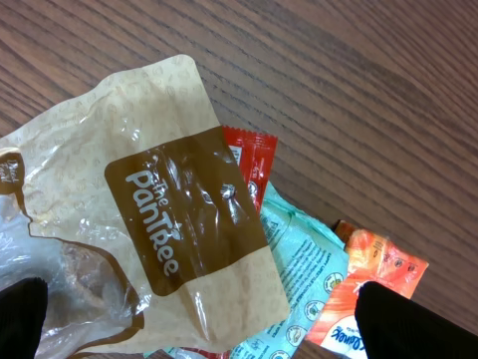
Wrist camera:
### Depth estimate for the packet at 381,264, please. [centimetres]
roughly 18.9 centimetres

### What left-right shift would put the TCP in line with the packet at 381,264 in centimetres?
right 10.5 centimetres

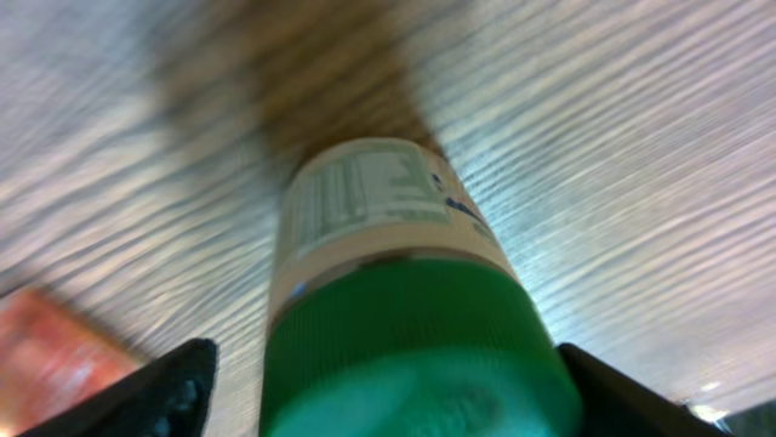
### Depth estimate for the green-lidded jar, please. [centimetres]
roughly 6.4 centimetres

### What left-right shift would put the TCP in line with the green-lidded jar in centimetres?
right 0.5 centimetres

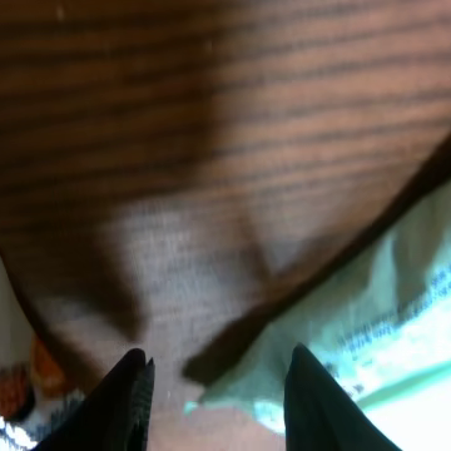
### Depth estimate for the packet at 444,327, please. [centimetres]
roughly 9.0 centimetres

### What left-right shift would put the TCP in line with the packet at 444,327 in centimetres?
right 5.2 centimetres

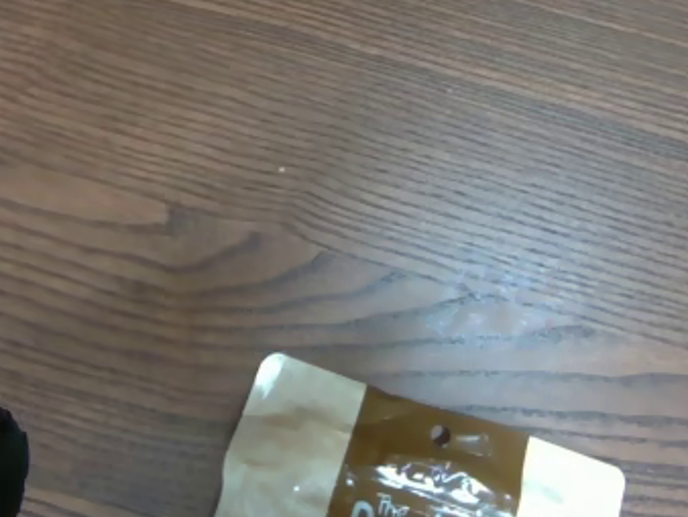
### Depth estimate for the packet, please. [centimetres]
roughly 24.9 centimetres

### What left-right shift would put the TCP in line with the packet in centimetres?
right 1.0 centimetres

